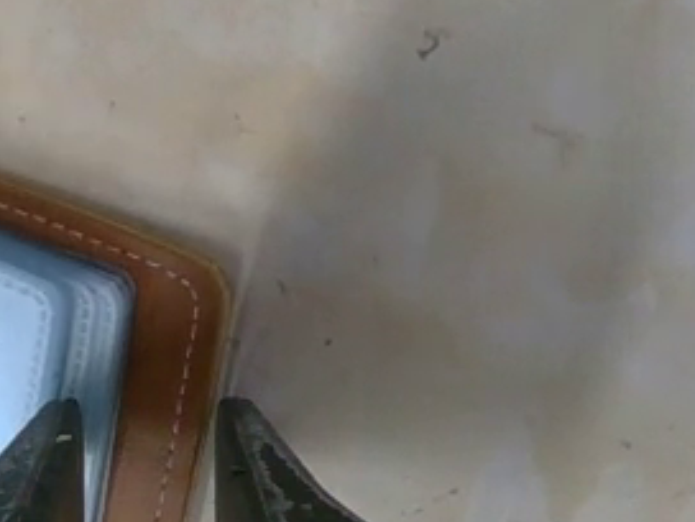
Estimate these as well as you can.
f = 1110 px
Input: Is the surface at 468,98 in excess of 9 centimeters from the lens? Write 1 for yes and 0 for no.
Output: 1
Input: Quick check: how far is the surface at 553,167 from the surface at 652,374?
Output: 2.7 centimeters
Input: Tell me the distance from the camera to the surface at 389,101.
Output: 12.9 centimeters
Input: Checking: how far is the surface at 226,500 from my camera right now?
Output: 14.2 centimeters
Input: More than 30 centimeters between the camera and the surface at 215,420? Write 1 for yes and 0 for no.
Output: 0
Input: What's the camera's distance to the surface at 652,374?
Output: 13.2 centimeters
